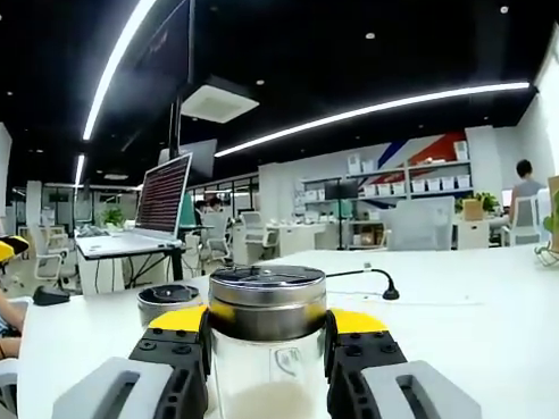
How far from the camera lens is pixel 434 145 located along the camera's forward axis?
413.0 cm

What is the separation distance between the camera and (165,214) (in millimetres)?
629

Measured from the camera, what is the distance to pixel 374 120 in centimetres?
433.5

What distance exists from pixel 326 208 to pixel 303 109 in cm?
231.3

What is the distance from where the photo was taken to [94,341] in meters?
0.23

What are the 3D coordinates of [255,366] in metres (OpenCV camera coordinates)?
(-0.010, 0.070, 0.090)

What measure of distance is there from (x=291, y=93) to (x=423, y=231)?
2842mm

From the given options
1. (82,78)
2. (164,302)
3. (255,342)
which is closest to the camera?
(255,342)

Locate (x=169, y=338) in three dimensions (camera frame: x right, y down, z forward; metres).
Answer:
(-0.040, 0.048, 0.073)

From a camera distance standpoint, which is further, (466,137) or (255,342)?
(466,137)

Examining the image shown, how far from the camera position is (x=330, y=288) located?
0.56 m

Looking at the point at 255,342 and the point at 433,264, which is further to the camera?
the point at 433,264

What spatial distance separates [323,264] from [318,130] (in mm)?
4375

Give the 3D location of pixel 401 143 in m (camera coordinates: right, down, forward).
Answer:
(2.719, -1.430, 4.678)

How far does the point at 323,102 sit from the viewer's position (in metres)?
3.58

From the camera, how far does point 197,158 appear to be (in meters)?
1.91

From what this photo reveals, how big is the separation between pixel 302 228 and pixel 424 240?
2331 mm

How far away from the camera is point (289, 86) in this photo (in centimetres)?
312.5

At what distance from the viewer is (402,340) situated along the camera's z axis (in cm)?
26.8

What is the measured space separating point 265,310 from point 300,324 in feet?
0.05

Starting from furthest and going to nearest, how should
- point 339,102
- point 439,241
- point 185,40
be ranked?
point 339,102, point 439,241, point 185,40

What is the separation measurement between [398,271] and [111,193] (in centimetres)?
542.7

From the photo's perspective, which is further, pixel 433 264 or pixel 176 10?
pixel 433 264
